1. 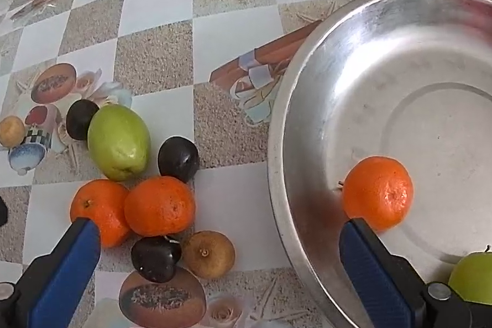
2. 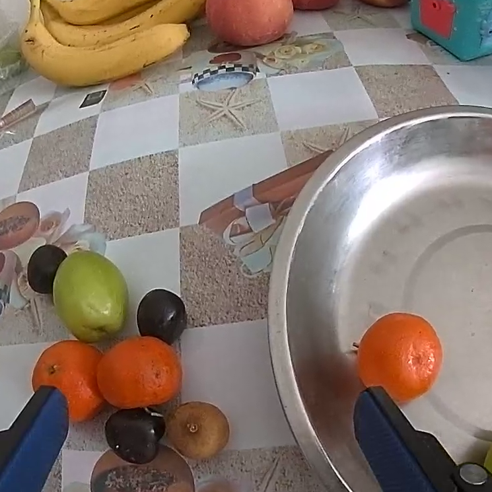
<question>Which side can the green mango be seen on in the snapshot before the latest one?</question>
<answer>Left.</answer>
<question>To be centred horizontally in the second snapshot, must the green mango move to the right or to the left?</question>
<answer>Right.</answer>
